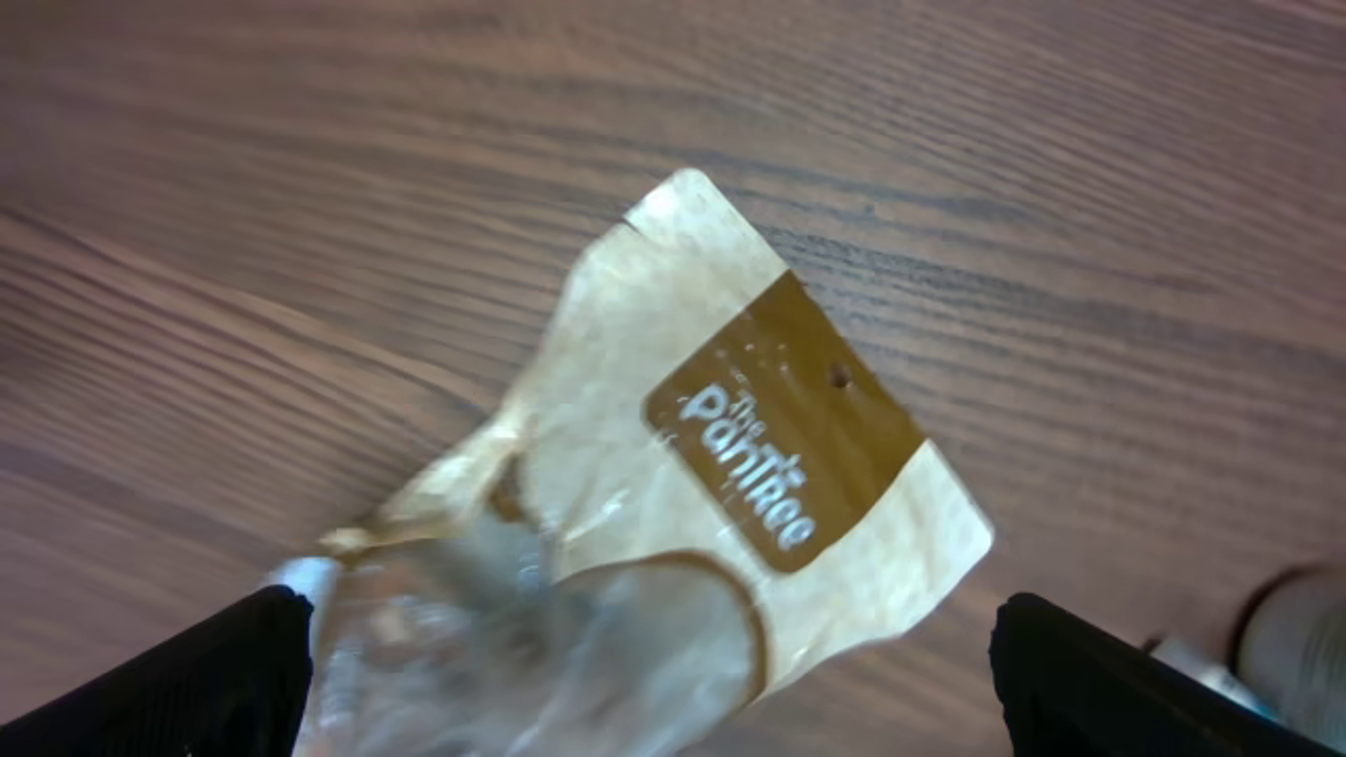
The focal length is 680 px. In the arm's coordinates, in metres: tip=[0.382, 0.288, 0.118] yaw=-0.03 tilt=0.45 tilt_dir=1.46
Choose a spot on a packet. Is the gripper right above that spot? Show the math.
Packet: at (699, 522)
Going straight down, the gripper lands at: (652, 490)
Gap right in the picture ≈ 0.015 m
Gap up in the picture ≈ -0.011 m
Picture right, in the arm's axes = (cos(yaw), sin(yaw)) = (cos(-0.03), sin(-0.03)) = (1.000, -0.030)
Picture up, in the arm's axes = (-sin(yaw), cos(yaw)) = (0.030, 1.000)
Move = gap right · picture right + gap up · picture up = 0.015 · (1.000, -0.030) + (-0.011) · (0.030, 1.000) = (0.015, -0.011) m
New position = tip + move = (0.382, 0.288) + (0.015, -0.011) = (0.397, 0.277) m
Distance to move = √(0.015² + (-0.011)²) = 0.019 m
Lined up (within 0.02 m)? 0.019 < 0.02, so yes
